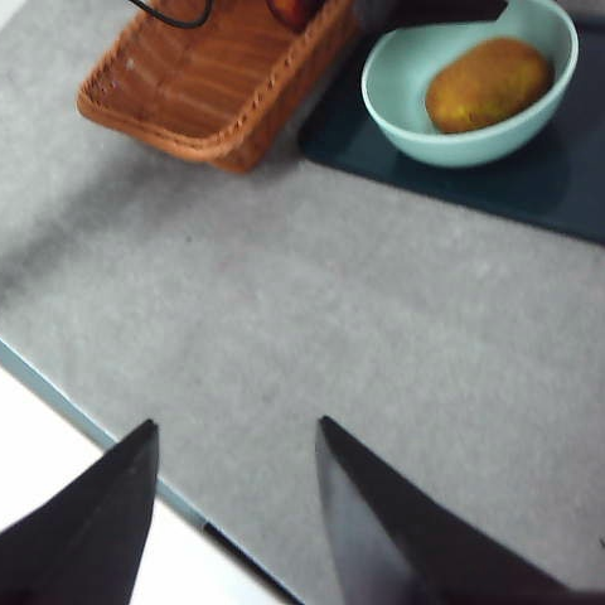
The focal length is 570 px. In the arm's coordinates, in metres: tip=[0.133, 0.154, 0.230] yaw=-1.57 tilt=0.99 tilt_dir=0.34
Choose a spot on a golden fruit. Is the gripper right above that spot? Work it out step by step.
Golden fruit: at (489, 82)
Going straight down, the gripper lands at: (423, 557)
Gap right in the image ~ 0.087 m
Gap up in the image ~ 0.249 m
Image right, in the arm's axes = (cos(yaw), sin(yaw)) = (cos(-1.57), sin(-1.57)) = (0.001, -1.000)
Image up, in the arm's axes = (-sin(yaw), cos(yaw)) = (1.000, 0.001)
Move = gap right * image right + gap up * image up = 0.087 * (0.001, -1.000) + 0.249 * (1.000, 0.001) = (0.249, -0.087) m
New position = tip + move = (0.133, 0.154) + (0.249, -0.087) = (0.382, 0.067) m
Length of the move = sqrt(0.249**2 + (-0.087)**2) = 0.264 m
Lined up (within 0.02 m)? 0.264 >= 0.02, so no
